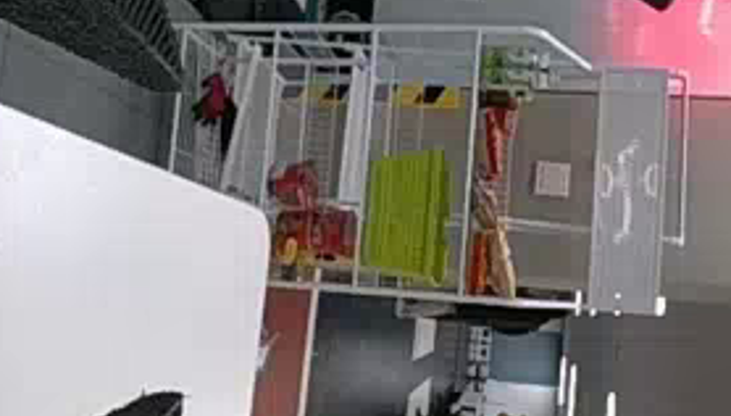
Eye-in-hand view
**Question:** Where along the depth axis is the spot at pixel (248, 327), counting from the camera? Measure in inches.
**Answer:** 20.7 inches

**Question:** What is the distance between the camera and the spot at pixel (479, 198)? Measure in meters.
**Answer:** 1.454 meters

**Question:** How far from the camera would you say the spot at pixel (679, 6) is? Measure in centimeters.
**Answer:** 210.6 centimeters

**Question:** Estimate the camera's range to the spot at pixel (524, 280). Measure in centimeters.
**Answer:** 207.0 centimeters

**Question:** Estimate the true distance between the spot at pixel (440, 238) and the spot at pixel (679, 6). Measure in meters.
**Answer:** 1.410 meters

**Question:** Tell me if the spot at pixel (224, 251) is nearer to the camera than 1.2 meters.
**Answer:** yes

